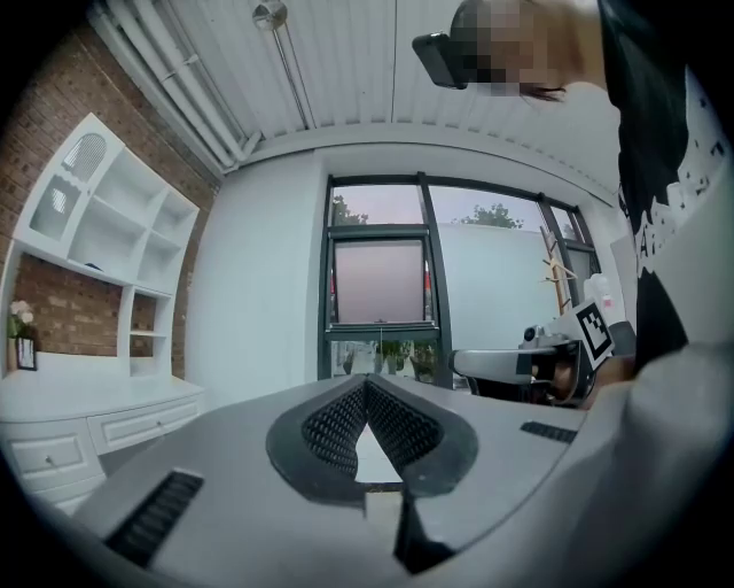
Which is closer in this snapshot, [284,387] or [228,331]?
[284,387]

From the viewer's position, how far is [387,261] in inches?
56.28

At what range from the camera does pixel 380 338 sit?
1202 millimetres

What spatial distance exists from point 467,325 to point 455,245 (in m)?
0.687

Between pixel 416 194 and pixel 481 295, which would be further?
pixel 416 194

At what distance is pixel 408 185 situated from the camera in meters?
1.605

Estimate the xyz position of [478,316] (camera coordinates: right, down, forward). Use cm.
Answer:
(91.4, 19.9, 122.8)

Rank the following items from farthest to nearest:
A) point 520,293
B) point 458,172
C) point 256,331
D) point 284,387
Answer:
point 458,172 → point 520,293 → point 256,331 → point 284,387

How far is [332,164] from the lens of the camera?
1481mm

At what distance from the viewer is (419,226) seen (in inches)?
54.04

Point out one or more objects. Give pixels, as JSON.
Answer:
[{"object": "tall window", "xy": [377, 287]}]

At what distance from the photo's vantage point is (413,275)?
1402mm

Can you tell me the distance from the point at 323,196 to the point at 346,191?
12.82 inches

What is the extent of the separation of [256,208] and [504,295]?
2.249 metres

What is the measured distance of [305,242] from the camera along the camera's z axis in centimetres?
113.4

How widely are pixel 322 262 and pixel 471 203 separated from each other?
62.31 inches

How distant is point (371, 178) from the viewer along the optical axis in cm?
160.9

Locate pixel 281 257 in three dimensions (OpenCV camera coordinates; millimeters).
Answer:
(-571, -233, 1124)
